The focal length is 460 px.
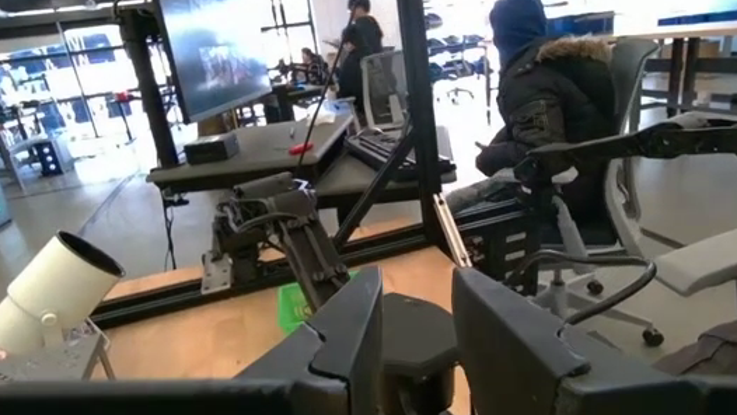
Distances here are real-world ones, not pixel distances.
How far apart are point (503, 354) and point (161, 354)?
71.3 cm

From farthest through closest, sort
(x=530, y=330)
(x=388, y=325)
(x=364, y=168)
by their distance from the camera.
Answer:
1. (x=364, y=168)
2. (x=388, y=325)
3. (x=530, y=330)

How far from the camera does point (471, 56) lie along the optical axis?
14.712ft

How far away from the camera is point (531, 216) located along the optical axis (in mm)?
932

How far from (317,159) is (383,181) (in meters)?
0.316

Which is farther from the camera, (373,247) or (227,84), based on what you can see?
(227,84)

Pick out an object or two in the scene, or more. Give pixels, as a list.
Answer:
- dark hooded jacket [549, 79]

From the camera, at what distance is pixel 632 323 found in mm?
1735

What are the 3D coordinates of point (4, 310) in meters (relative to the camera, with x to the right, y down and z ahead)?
(-0.480, 0.136, 0.603)

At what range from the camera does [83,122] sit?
189.62 inches

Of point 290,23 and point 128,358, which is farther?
point 290,23

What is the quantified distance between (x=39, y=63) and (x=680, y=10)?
5936mm

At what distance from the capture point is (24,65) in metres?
4.552

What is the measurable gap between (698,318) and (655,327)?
0.706ft

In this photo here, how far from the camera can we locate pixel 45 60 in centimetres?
458.6

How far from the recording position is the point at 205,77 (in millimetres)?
1186

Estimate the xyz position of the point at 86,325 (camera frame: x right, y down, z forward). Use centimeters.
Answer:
(-43.7, 18.3, 70.7)

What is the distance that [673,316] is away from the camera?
176.9 cm
